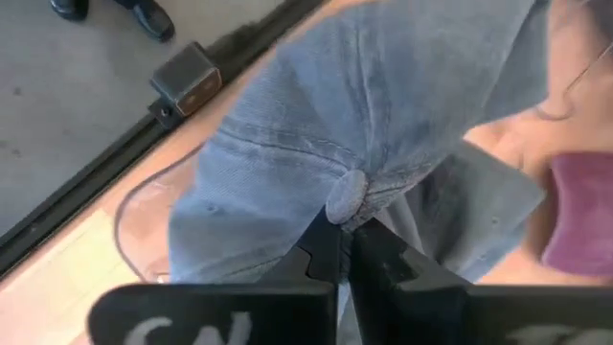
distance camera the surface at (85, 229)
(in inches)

10.2

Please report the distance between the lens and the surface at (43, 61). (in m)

0.882

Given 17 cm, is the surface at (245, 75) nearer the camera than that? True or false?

False.

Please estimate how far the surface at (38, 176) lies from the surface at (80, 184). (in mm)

869

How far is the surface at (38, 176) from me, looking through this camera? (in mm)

886

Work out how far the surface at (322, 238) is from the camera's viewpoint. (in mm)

79

